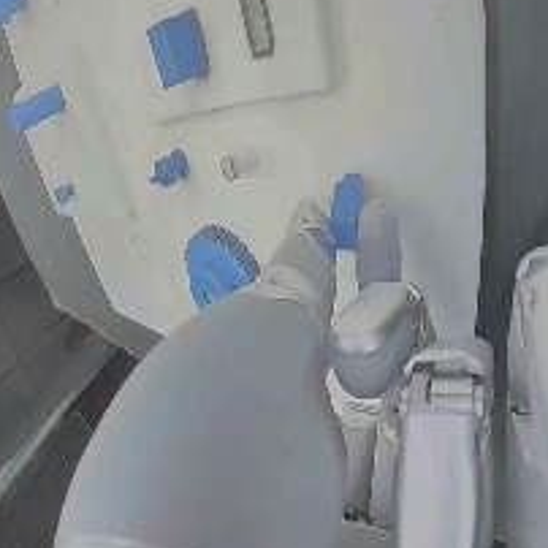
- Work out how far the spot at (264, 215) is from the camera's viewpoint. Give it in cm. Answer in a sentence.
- In this image, the depth of the spot at (264, 215) is roughly 18.1 centimetres.
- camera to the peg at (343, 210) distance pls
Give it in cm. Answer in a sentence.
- The peg at (343, 210) lies at roughly 12.5 centimetres from the camera.
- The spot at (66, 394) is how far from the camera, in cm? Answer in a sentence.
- The depth of the spot at (66, 394) is 124.2 centimetres.
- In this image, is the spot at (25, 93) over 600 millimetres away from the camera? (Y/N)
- N
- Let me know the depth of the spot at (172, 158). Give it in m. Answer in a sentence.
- The spot at (172, 158) appears at a camera distance of 0.193 metres.
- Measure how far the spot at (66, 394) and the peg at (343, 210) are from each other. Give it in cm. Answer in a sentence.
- The distance of the spot at (66, 394) from the peg at (343, 210) is about 143.1 centimetres.
